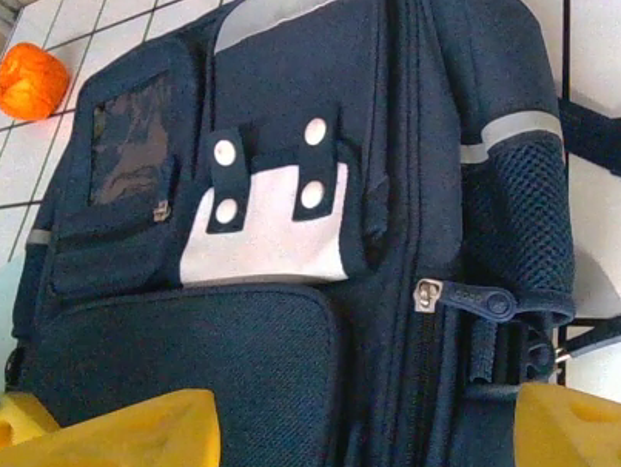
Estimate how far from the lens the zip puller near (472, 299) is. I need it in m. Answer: 0.242
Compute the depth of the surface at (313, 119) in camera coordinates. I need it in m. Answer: 0.310
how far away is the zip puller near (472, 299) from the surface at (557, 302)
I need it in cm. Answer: 3.4
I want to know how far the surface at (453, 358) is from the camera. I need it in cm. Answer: 24.2
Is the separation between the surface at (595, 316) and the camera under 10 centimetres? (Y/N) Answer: N.
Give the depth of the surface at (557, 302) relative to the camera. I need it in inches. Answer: 9.4
